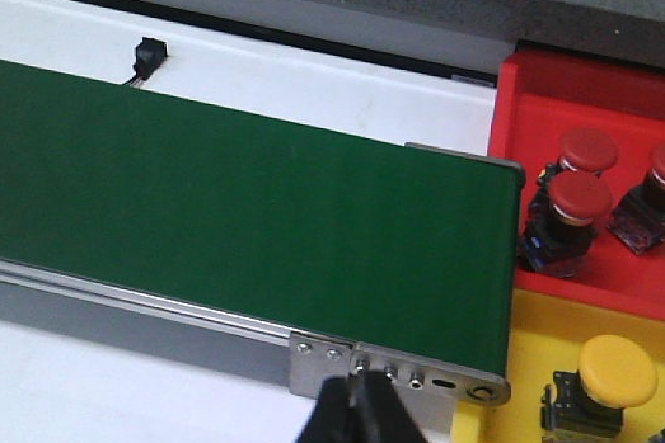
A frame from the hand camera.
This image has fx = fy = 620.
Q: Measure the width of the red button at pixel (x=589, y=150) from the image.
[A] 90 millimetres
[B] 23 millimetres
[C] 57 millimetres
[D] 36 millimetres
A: D
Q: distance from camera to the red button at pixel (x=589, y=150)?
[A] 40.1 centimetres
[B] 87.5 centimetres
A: A
